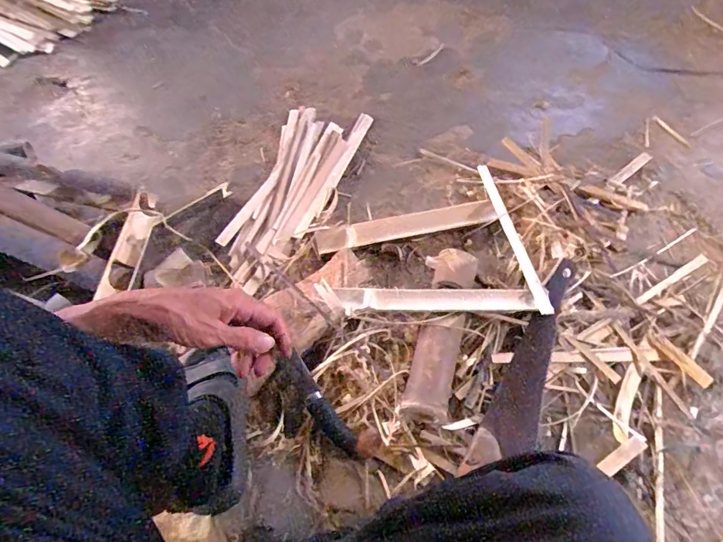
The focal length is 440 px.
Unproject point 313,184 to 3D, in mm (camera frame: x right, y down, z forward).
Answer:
(-105, -193, 985)

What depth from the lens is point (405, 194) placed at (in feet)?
3.245

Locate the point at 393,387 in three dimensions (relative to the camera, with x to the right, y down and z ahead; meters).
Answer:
(0.052, 0.190, 0.723)

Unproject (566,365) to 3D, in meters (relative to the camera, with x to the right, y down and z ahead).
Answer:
(0.345, 0.159, 0.747)

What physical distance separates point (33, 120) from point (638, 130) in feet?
5.171

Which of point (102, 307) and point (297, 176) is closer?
point (102, 307)

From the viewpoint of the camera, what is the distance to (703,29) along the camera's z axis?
1.276 m

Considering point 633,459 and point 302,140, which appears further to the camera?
point 302,140

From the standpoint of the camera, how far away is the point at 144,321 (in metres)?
0.392

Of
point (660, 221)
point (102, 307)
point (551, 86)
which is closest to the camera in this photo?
point (102, 307)

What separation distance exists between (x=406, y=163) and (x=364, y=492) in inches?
27.78

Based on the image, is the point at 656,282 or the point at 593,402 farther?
the point at 656,282

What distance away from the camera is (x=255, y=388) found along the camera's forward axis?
2.353ft

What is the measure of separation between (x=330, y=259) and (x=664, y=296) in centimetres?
61.6

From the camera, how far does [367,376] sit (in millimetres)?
744

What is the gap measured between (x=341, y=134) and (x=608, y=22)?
89.6 cm

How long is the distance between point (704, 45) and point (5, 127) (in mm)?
1940

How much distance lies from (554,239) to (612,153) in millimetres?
415

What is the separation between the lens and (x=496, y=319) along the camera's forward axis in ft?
2.529

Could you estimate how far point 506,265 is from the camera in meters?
0.869

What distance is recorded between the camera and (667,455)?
2.291 ft

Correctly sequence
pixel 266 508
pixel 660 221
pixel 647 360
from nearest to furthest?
pixel 266 508 < pixel 647 360 < pixel 660 221

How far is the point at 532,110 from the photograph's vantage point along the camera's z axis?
46.60 inches
